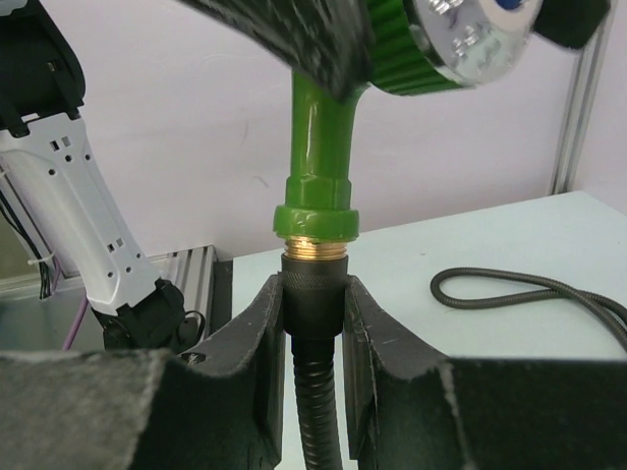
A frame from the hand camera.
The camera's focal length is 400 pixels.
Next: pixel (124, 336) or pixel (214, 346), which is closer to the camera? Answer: pixel (214, 346)
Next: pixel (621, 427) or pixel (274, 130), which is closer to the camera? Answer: pixel (621, 427)
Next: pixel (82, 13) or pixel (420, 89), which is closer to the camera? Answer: pixel (420, 89)
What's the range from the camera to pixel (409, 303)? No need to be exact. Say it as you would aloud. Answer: fifty-eight centimetres
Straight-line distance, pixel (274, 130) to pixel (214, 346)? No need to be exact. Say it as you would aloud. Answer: sixty-four centimetres
